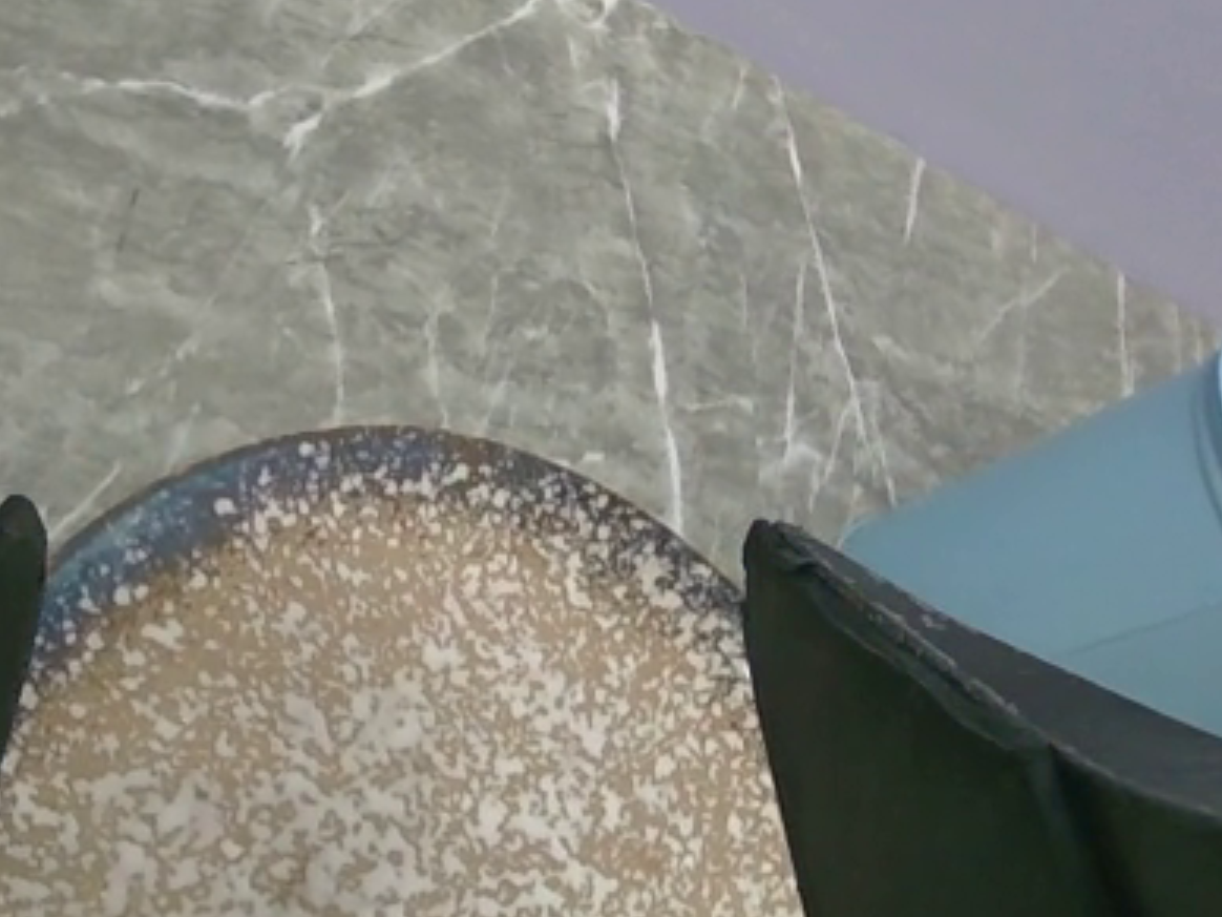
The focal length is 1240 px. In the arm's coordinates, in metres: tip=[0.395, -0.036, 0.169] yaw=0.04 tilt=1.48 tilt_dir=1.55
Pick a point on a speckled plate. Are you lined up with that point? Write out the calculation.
Speckled plate: at (388, 836)
Spot straight below the gripper: (56, 808)
Gap right in the image ≈ 0.078 m
Gap up in the image ≈ 0.005 m (as if seen from straight overhead; perspective puts the point's pixel below the landing spot)
Image right, in the arm's axes = (cos(yaw), sin(yaw)) = (cos(0.04), sin(0.04)) = (0.999, 0.040)
Image up, in the arm's axes = (-sin(yaw), cos(yaw)) = (-0.040, 0.999)
Move = gap right * image right + gap up * image up = 0.078 * (0.999, 0.040) + 0.005 * (-0.040, 0.999) = (0.078, 0.008) m
New position = tip + move = (0.395, -0.036) + (0.078, 0.008) = (0.473, -0.028) m
Length of the move = sqrt(0.078^2 + 0.008^2) = 0.078 m
Lined up (within 0.02 m)? 0.078 >= 0.02, so no
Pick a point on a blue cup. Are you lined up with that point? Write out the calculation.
Blue cup: at (1220, 546)
Spot straight below the gripper: (56, 808)
Gap right in the image ≈ 0.246 m
Gap up in the image ≈ 0.071 m
Image right, in the arm's axes = (cos(yaw), sin(yaw)) = (cos(0.04), sin(0.04)) = (0.999, 0.040)
Image up, in the arm's axes = (-sin(yaw), cos(yaw)) = (-0.040, 0.999)
Move = gap right * image right + gap up * image up = 0.246 * (0.999, 0.040) + 0.071 * (-0.040, 0.999) = (0.243, 0.081) m
New position = tip + move = (0.395, -0.036) + (0.243, 0.081) = (0.638, 0.045) m
Length of the move = sqrt(0.243^2 + 0.081^2) = 0.256 m
Lined up (within 0.02 m)? 0.256 >= 0.02, so no
